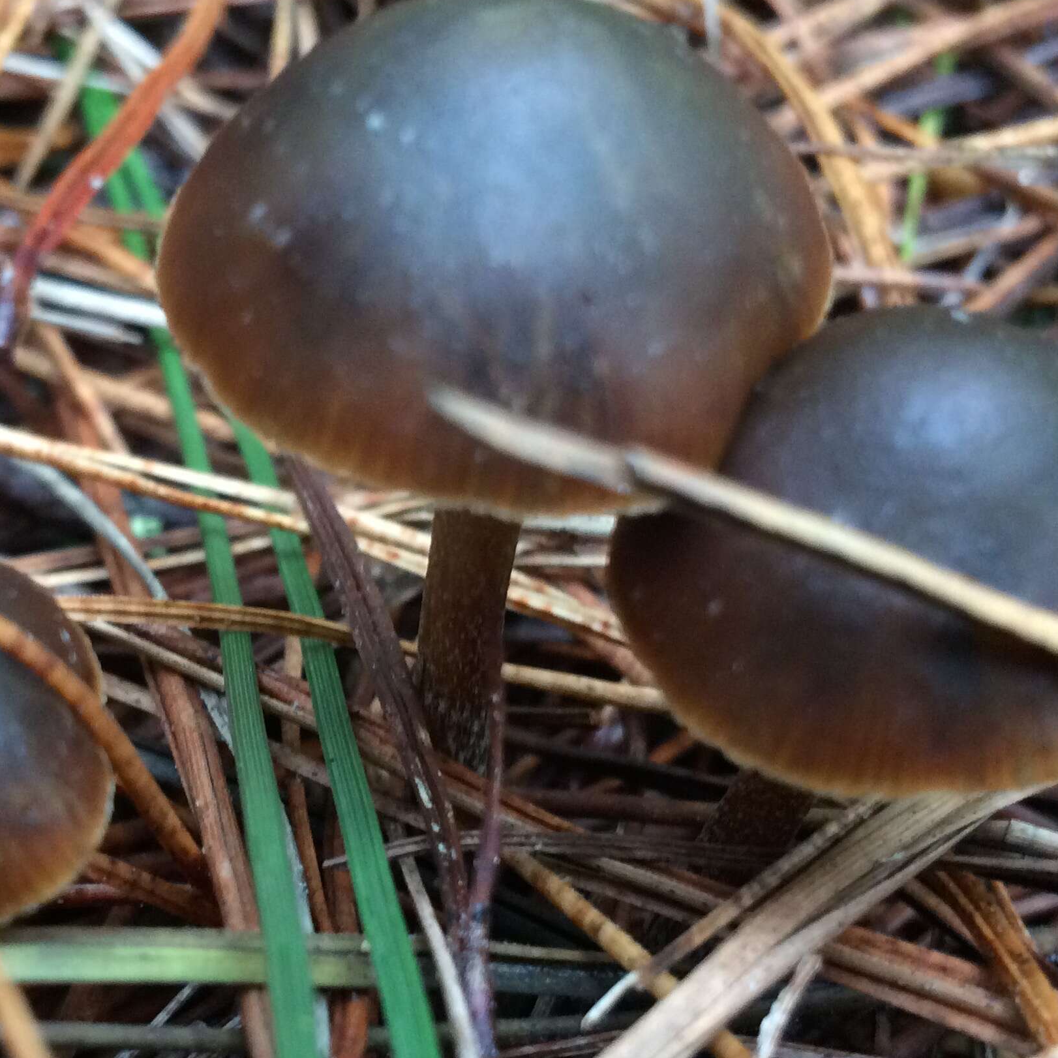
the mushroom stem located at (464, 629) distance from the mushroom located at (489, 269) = 27 millimetres
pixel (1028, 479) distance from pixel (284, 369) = 33 millimetres
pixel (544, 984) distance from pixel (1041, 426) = 37 millimetres
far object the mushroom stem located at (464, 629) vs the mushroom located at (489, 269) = the mushroom stem
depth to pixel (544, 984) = 91 millimetres
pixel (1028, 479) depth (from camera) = 75 millimetres
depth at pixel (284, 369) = 78 millimetres
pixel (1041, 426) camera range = 76 millimetres
